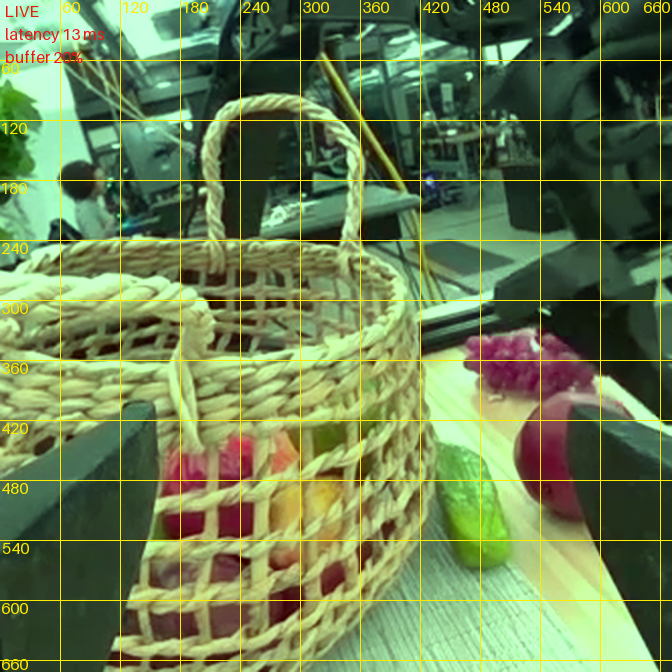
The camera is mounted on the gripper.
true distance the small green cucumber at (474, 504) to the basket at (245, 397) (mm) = 218
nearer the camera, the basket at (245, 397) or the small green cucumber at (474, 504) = basket
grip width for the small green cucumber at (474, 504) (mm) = 35
